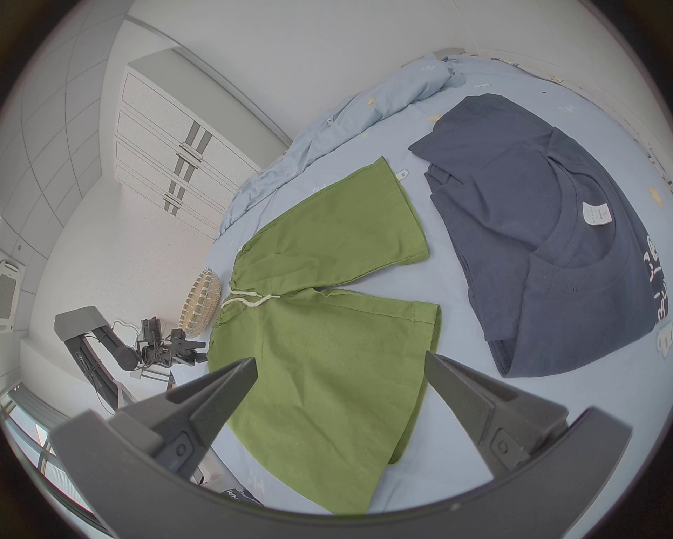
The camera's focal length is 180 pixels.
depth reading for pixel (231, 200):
156.1cm
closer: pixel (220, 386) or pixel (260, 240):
Pixel (220, 386)
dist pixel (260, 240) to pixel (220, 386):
49.7cm
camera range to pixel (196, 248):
213.7cm
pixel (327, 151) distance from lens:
56.0cm
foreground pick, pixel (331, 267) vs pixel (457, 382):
Pixel (457, 382)
